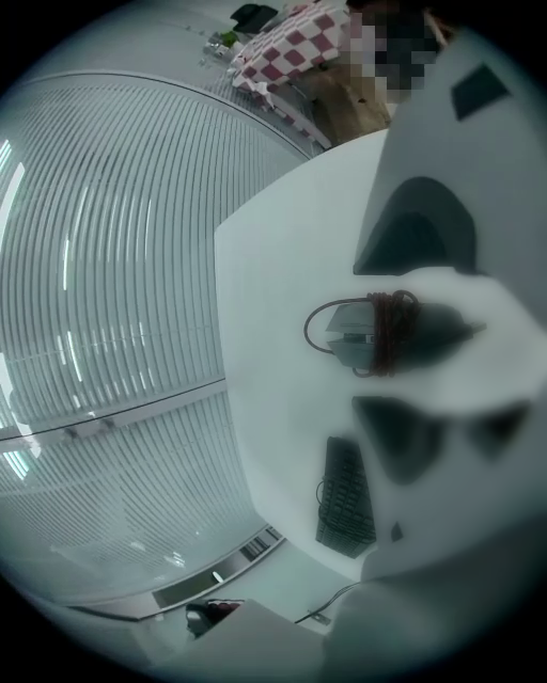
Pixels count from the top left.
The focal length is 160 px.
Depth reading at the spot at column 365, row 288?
16.7 cm.
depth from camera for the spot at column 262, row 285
28.1 cm.
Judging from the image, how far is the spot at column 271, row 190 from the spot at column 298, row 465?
54.6 cm.
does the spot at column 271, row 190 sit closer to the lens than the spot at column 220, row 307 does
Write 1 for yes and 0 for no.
1
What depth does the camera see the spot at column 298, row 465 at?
29.7 cm.
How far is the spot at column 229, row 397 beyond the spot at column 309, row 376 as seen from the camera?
20.2 cm.
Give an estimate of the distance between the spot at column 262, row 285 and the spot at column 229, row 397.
33.0 cm.
